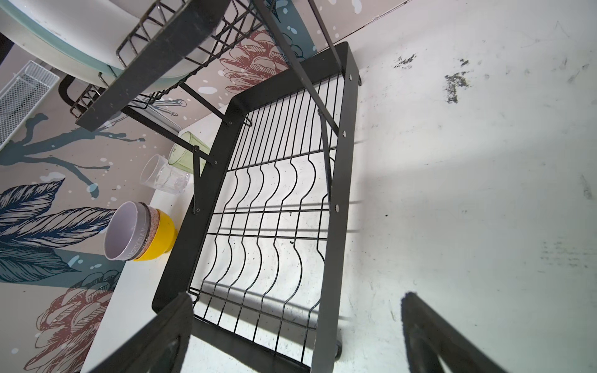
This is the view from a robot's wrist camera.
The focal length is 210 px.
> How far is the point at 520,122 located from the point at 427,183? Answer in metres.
0.103 metres
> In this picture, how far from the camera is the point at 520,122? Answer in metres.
0.215 metres
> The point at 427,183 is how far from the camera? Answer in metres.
0.240 metres
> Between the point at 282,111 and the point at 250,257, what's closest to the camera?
the point at 250,257
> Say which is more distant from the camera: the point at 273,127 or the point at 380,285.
the point at 273,127
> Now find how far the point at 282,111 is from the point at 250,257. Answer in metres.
0.272 metres
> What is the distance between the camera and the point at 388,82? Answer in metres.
0.334 metres
